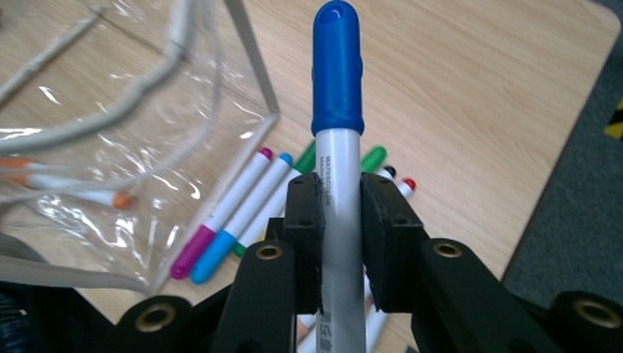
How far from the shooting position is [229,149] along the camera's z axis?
0.307 metres

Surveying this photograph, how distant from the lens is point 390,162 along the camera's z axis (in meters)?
0.312

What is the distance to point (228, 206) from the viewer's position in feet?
0.905

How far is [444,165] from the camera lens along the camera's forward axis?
1.027 ft

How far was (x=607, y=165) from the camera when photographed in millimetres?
1052

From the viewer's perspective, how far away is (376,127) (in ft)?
1.065

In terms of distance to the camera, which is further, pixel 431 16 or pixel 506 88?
pixel 431 16

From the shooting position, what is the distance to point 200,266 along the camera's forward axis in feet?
0.838

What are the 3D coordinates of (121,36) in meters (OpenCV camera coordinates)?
(-0.208, -0.154, 0.347)

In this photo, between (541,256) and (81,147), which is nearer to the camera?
(81,147)

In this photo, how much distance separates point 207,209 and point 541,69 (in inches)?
15.39

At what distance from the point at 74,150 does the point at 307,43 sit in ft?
0.852

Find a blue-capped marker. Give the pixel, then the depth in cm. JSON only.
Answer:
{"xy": [337, 147], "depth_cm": 11.3}

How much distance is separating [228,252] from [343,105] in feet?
0.631

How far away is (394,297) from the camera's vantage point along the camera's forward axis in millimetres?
80

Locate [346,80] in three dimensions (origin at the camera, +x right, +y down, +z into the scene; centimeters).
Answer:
(1.3, -3.6, 12.1)

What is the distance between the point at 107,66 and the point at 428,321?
1.260 ft

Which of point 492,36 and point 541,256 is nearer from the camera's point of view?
point 492,36
